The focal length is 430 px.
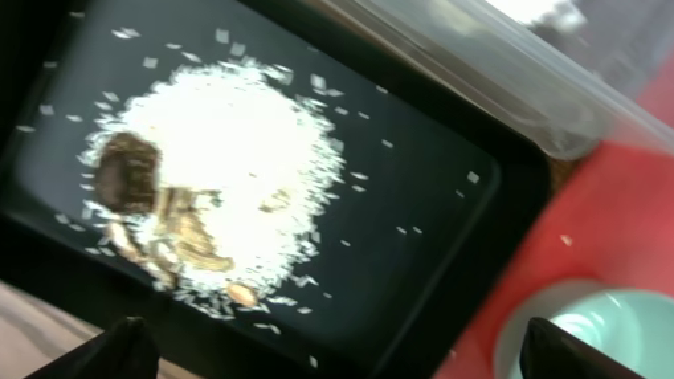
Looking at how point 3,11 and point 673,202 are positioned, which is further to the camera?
point 673,202

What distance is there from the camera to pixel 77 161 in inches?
9.20

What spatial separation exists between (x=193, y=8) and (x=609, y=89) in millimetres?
194

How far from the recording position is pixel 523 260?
25.7 centimetres

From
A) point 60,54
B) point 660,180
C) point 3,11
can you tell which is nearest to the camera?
point 3,11

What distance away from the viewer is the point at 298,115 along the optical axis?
0.235 meters

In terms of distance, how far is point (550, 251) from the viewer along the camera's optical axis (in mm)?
257

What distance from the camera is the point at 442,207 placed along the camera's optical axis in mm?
249

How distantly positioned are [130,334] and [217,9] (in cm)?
18.6

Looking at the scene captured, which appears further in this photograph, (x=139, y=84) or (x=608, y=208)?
(x=608, y=208)

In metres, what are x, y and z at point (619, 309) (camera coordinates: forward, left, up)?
(0.262, -0.174, -0.074)

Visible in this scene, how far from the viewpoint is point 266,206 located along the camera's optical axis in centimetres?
23.9

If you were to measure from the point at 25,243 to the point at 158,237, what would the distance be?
0.070m

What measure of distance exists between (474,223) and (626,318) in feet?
0.387

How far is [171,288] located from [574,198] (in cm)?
24.1

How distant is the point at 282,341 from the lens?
259 mm

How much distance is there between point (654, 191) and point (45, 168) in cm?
35.0

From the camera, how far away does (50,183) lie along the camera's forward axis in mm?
236

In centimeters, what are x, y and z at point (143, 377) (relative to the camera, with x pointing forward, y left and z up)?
(9.1, 4.1, -4.0)

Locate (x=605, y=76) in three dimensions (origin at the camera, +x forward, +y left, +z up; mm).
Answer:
(238, -151, 64)

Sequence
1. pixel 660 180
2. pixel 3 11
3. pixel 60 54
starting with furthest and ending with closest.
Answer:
1. pixel 660 180
2. pixel 60 54
3. pixel 3 11

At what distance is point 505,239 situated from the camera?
8.88 inches

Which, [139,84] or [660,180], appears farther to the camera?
[660,180]
